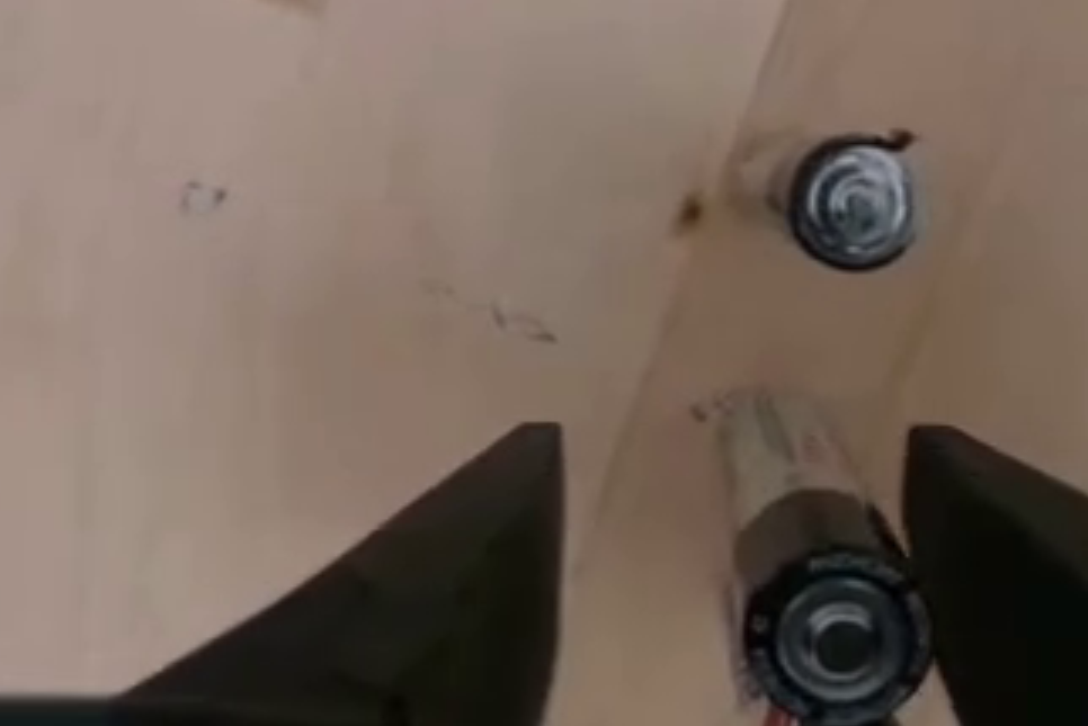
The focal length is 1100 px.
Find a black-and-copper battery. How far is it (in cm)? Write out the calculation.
Pixel: (832, 626)
Edges: (736, 564), (901, 553)
Apparent span = √((901 − 736)² + (564 − 553)²) = 165 px
Actual span ≈ 1.2 cm
Depth = focal length × actual span / apparent span = 1100 × 1.2 / 165 = 8.0 cm
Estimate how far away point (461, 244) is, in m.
0.119
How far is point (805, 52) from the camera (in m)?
0.118
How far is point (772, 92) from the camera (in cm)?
11.8
